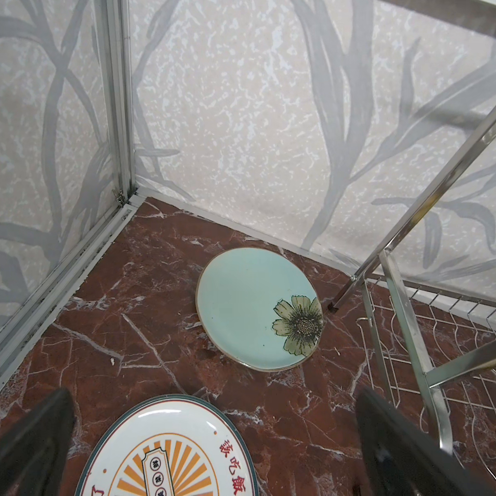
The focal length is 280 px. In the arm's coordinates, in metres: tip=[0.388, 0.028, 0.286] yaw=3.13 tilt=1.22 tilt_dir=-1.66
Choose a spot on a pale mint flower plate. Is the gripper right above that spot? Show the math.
Pale mint flower plate: pixel (258, 304)
Going straight down, the gripper lands at: (163, 485)
Gap right in the image ≈ 0.124 m
Gap up in the image ≈ 0.211 m
Image right, in the arm's axes = (cos(yaw), sin(yaw)) = (cos(3.13), sin(3.13)) = (-1.000, 0.012)
Image up, in the arm's axes = (-sin(yaw), cos(yaw)) = (-0.012, -1.000)
Move = gap right · image right + gap up · image up = 0.124 · (-1.000, 0.012) + 0.211 · (-0.012, -1.000) = (-0.127, -0.210) m
New position = tip + move = (0.388, 0.028) + (-0.127, -0.210) = (0.261, -0.182) m
Length of the move = √((-0.127)² + (-0.210)²) = 0.245 m
Lined up (within 0.02 m)? 0.245 ≥ 0.02, so no
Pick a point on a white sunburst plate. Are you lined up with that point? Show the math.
White sunburst plate: pixel (173, 448)
Going straight down, the gripper lands at: (163, 485)
Gap right in the image ≈ 0.008 m
Gap up in the image ≈ 0.030 m
Image right, in the arm's axes = (cos(yaw), sin(yaw)) = (cos(3.13), sin(3.13)) = (-1.000, 0.012)
Image up, in the arm's axes = (-sin(yaw), cos(yaw)) = (-0.012, -1.000)
Move = gap right · image right + gap up · image up = 0.008 · (-1.000, 0.012) + 0.030 · (-0.012, -1.000) = (-0.008, -0.030) m
New position = tip + move = (0.388, 0.028) + (-0.008, -0.030) = (0.380, -0.002) m
Length of the move = √((-0.008)² + (-0.030)²) = 0.031 m
Lined up (within 0.02 m)? 0.031 ≥ 0.02, so no
